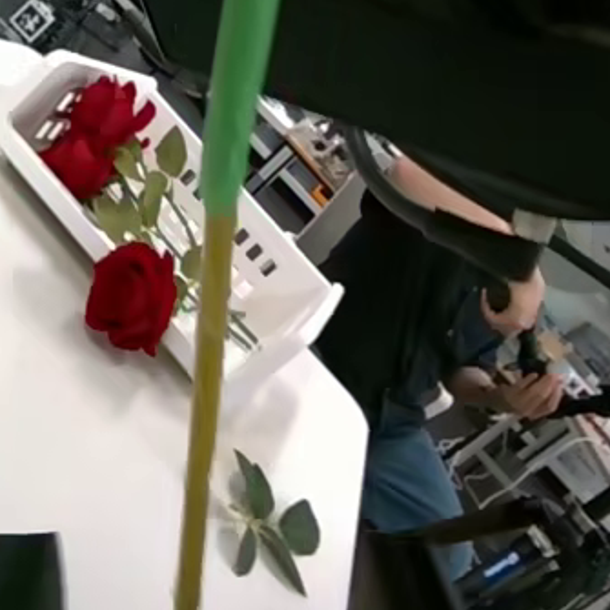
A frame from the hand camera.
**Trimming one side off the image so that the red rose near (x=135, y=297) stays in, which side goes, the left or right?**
right

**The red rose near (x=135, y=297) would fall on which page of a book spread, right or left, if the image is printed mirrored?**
right

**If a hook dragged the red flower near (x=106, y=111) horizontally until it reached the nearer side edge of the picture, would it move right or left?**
left

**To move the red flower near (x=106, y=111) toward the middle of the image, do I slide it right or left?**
right

